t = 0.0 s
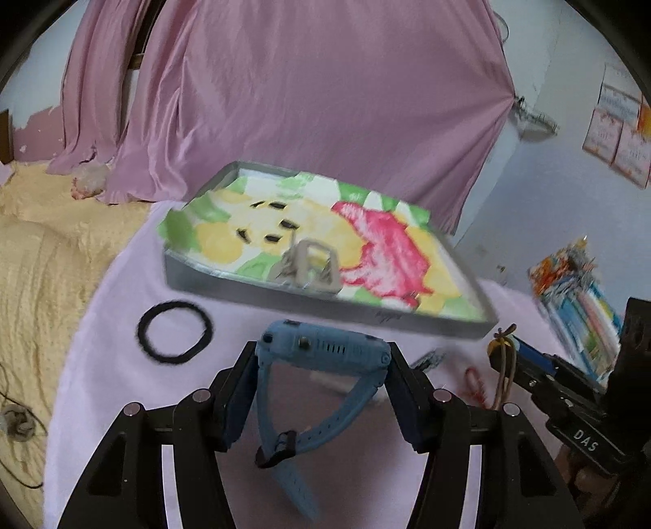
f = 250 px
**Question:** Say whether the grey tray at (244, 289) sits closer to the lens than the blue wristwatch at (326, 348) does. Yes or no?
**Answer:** No.

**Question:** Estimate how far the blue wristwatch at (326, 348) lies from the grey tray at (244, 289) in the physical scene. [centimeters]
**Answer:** 10.2

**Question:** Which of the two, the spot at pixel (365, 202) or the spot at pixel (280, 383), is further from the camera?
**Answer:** spot at pixel (365, 202)

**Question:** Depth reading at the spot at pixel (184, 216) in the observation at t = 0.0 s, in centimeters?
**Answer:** 19.5

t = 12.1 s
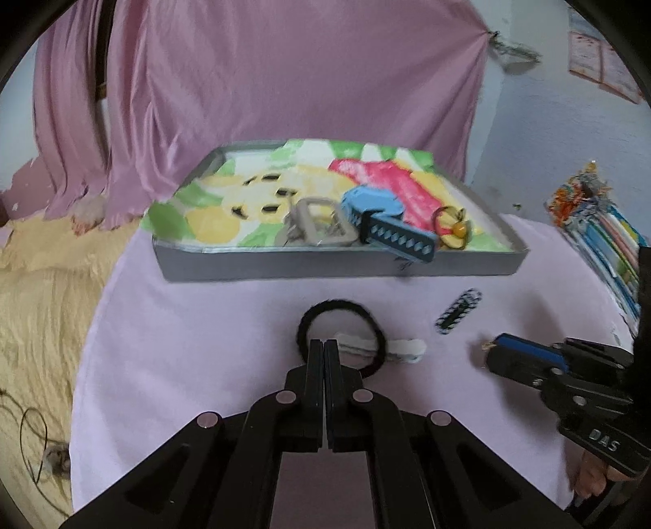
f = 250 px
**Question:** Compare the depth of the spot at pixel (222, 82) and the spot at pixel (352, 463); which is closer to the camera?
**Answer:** spot at pixel (352, 463)

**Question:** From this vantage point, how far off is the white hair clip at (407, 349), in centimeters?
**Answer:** 14.1

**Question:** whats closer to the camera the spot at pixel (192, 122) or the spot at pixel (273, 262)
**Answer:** spot at pixel (273, 262)

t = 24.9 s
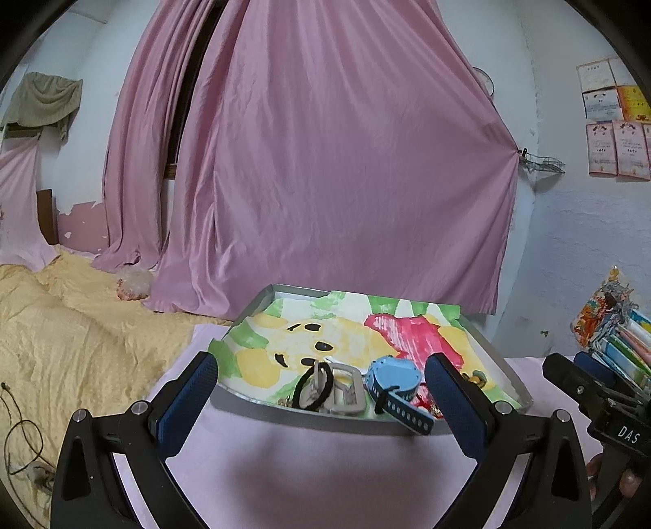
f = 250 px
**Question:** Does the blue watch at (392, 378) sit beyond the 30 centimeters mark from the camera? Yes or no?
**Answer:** No.

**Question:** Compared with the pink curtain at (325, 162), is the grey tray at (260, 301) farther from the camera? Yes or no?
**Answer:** No.

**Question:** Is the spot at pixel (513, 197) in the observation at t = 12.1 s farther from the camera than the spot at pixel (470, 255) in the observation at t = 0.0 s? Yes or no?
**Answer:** No.

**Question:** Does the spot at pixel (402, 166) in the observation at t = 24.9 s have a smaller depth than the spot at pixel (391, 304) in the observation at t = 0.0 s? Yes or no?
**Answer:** No.

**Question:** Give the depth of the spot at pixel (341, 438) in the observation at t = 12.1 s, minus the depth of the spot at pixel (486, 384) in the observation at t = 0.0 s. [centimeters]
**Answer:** -15.0

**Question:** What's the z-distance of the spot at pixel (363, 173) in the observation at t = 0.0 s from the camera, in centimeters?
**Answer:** 95.0

